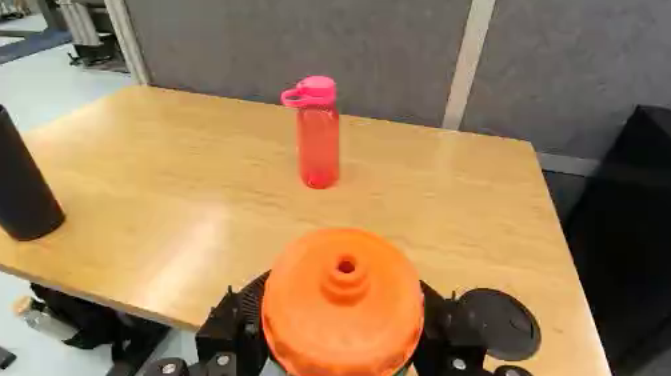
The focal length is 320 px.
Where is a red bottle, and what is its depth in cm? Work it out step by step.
Pixel: (318, 148)
Edges: (306, 78), (316, 188)
Apparent size = sqrt((316 - 306)^2 + (188 - 78)^2) = 110 px
Real size ≈ 17.5 cm
Distance = focal length * real size / apparent size = 320 * 17.5 / 110 = 50.9 cm
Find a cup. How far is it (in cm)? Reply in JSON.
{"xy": [2, 176], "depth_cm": 37.3}
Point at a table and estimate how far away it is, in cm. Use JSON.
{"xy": [462, 198], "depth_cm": 55.6}
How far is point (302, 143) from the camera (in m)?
0.515
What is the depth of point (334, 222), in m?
0.493
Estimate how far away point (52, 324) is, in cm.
91.1
